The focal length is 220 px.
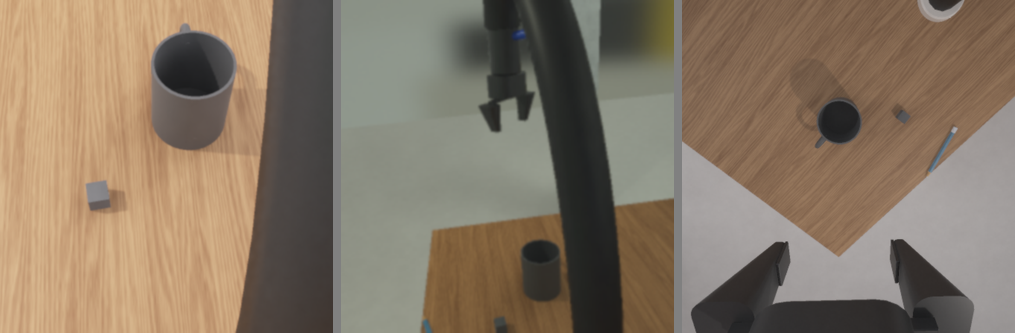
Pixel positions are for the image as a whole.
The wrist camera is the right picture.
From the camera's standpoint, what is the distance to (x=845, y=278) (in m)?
1.744

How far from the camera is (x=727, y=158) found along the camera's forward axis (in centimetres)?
52.8

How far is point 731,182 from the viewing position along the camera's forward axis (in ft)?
4.790

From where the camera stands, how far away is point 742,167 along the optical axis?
0.535 m

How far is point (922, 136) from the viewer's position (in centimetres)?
50.9

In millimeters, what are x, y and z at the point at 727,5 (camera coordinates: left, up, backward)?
(239, 320, -416)

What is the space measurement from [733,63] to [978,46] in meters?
0.523

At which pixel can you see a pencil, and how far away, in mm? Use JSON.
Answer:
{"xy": [942, 150], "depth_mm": 511}

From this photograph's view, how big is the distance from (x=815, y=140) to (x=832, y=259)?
1390 millimetres

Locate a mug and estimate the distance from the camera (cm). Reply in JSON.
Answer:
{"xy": [838, 121], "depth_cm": 49.3}

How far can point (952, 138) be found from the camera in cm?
51.0

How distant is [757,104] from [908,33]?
360 mm

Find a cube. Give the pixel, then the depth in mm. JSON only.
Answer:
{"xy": [902, 116], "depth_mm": 471}

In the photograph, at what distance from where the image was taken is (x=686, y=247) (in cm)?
163.4

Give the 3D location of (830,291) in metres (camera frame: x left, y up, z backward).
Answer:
(0.137, -0.973, -1.788)

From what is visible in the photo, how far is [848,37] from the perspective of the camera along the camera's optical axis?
43.5 centimetres
